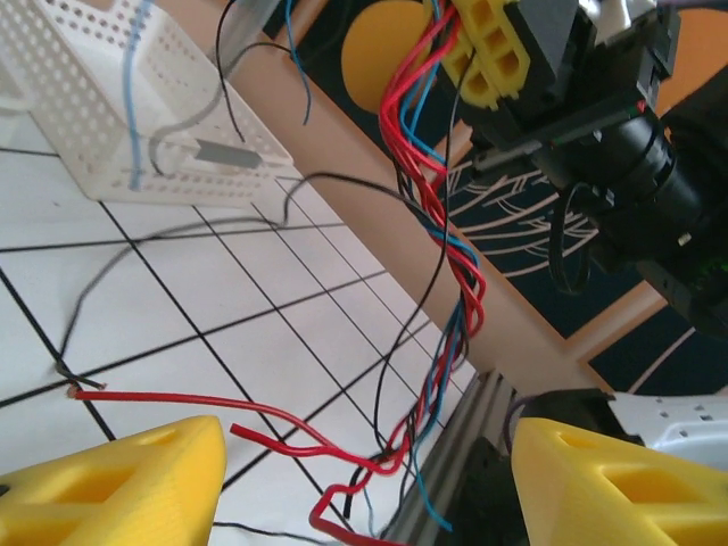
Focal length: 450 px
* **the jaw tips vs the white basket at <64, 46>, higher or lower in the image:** lower
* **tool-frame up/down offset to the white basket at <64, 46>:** up by 78 mm
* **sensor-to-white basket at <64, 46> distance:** 341 mm
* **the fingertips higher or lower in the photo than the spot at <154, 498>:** higher
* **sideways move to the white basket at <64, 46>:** left by 231 mm
